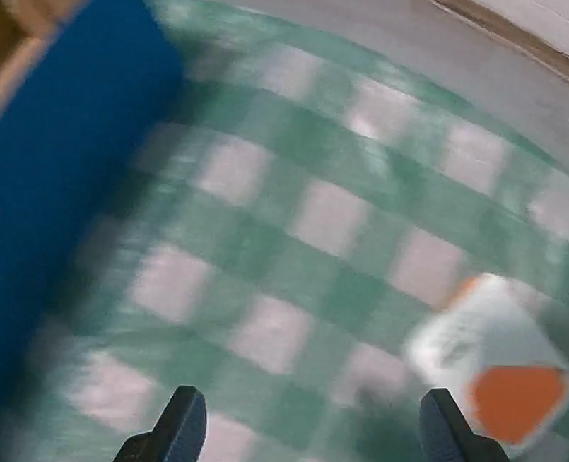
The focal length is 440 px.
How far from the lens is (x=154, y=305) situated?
22.1 centimetres

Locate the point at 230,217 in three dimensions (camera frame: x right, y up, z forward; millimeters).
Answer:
(-29, 8, 232)

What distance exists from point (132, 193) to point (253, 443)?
0.158 metres

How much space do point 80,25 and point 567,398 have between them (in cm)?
30.3

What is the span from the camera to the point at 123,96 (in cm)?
22.7

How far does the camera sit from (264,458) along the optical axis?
20.7 cm

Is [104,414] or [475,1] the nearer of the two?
[104,414]

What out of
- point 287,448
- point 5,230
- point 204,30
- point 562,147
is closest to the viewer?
point 5,230

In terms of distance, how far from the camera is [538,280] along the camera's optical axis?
0.215 m

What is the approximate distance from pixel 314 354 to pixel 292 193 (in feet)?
0.284

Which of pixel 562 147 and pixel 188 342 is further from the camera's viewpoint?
pixel 562 147

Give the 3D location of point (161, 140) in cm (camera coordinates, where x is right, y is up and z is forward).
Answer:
(-7.5, 5.7, 25.7)

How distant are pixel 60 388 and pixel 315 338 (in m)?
0.148

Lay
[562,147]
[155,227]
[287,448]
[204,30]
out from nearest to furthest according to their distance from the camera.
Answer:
[287,448] < [155,227] < [204,30] < [562,147]

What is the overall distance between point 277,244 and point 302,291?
28 mm

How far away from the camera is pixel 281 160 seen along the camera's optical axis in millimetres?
239

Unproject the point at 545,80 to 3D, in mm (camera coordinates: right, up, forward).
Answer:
(466, 292, 662)

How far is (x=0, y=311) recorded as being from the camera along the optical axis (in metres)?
0.200

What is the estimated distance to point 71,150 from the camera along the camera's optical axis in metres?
0.210

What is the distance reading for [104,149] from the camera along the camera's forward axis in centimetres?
23.5

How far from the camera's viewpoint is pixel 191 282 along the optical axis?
0.225m

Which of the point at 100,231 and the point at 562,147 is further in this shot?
the point at 562,147

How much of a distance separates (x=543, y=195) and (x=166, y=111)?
0.234 metres
